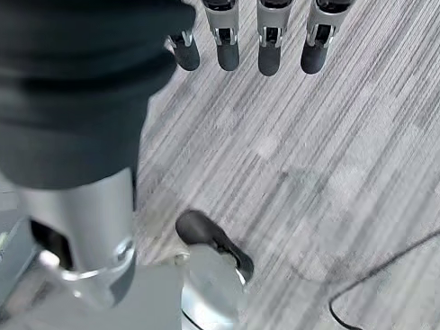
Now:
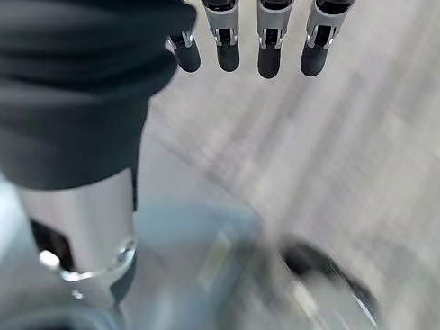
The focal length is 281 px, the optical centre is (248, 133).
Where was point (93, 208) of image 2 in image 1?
on the gripper
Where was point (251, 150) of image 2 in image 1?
hidden
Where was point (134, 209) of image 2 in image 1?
on the gripper
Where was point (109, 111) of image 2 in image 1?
on the gripper
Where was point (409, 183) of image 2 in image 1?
[226, 172]
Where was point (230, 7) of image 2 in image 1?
on the gripper
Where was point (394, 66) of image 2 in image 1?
hidden
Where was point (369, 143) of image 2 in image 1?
[196, 129]
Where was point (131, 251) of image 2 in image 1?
on the gripper
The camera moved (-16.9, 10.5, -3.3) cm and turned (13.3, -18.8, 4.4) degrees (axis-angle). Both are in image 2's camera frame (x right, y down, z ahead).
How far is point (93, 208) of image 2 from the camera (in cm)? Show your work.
Match in image 1: it moves with the camera, so can't triangulate
Estimated depth ≈ 6.2 cm
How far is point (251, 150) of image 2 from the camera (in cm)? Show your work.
Match in image 1: hidden, so can't triangulate
Estimated depth ≈ 68.2 cm
